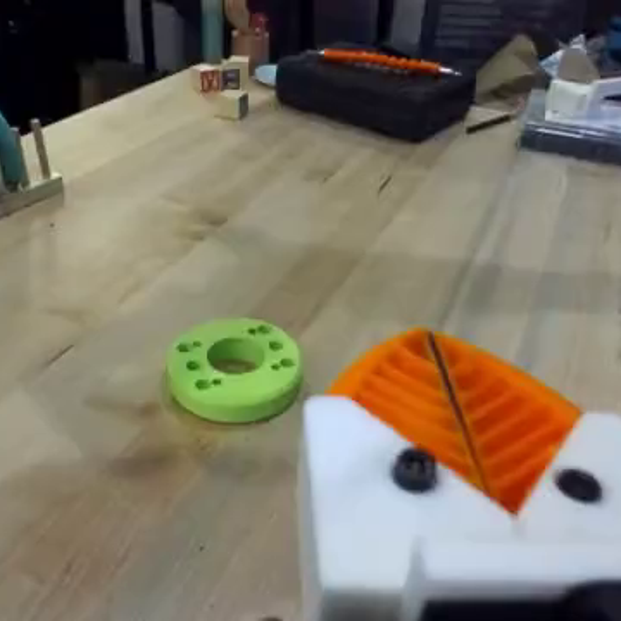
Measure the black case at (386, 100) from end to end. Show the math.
Physical size ≈ 25.8 cm
Opposite edges: (277, 84), (464, 112)
Apparent size = √((464 − 277)² + (112 − 84)²) = 189 px
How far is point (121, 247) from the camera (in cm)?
55.3
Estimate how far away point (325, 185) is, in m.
0.683
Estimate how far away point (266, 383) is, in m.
0.392
